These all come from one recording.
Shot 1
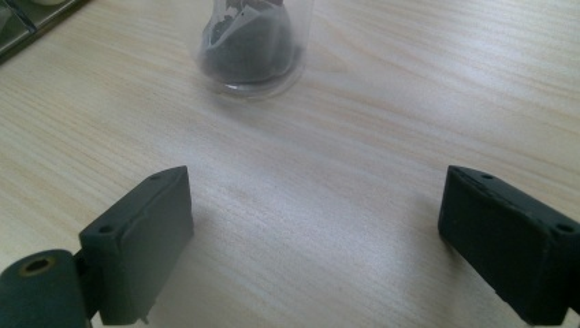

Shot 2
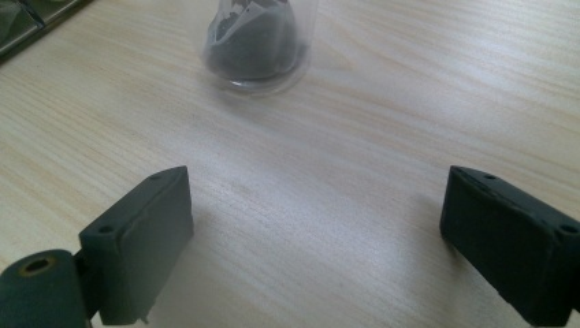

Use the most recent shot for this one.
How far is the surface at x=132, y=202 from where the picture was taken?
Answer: 6.9 cm
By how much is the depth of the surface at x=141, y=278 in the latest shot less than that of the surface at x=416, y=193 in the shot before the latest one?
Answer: 4.6 cm
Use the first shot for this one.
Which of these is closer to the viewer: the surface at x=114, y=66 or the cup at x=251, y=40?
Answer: the cup at x=251, y=40
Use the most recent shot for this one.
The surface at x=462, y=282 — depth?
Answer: 9.7 cm
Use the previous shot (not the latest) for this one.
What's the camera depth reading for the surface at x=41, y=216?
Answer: 10.7 cm
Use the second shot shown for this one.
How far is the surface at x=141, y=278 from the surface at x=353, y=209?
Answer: 7.1 cm
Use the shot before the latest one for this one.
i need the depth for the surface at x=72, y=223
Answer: 10.6 cm
